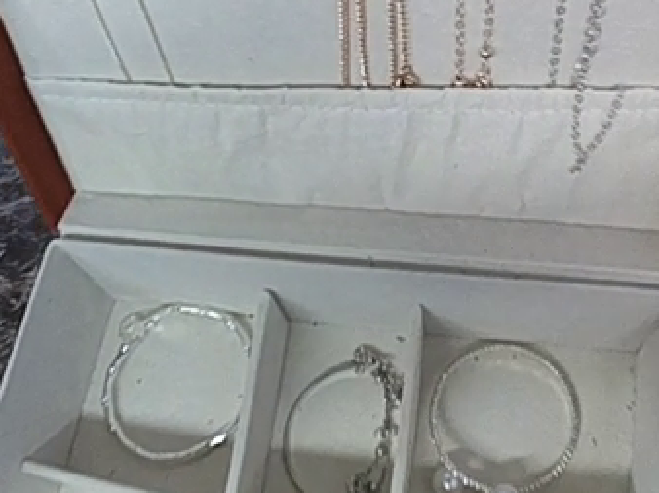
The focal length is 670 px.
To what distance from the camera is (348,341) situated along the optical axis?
26.1 centimetres

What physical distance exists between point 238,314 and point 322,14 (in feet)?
0.457

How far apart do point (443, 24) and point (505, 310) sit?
0.337 ft

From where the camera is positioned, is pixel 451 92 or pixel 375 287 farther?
pixel 375 287

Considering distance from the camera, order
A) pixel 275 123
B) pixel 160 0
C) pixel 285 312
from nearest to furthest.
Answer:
pixel 160 0, pixel 275 123, pixel 285 312

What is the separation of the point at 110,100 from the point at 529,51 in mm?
130

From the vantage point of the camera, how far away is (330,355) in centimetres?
26.0

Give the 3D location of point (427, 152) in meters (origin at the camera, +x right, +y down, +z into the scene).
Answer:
(0.030, -0.027, 0.197)

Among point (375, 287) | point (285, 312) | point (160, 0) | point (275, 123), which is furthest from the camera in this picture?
point (285, 312)

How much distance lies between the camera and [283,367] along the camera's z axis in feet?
0.849

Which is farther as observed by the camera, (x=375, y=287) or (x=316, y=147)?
(x=375, y=287)

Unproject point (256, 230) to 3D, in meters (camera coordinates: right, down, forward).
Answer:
(-0.025, -0.005, 0.223)

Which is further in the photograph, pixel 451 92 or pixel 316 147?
pixel 316 147

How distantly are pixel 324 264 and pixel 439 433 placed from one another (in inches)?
3.14

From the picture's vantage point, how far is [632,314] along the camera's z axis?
0.212 meters

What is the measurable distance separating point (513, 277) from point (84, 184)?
0.158m

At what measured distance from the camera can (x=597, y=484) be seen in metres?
0.223

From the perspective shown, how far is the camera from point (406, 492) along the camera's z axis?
212 mm

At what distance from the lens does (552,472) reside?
226 mm

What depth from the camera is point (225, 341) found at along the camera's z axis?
26.7cm

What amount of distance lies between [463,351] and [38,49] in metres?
0.187

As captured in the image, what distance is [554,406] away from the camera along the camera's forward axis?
0.782 feet

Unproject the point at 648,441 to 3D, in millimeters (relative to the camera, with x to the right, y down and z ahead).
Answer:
(113, 67, 210)
